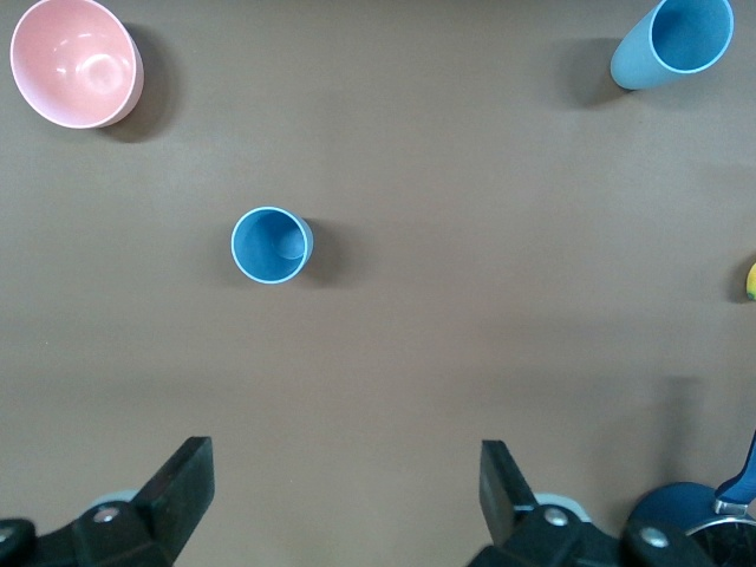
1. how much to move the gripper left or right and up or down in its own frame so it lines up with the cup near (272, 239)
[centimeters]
It's 11.8 cm to the left and 7.0 cm up in the gripper's frame.
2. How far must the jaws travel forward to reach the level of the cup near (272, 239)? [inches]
I'd say 16.1 in.
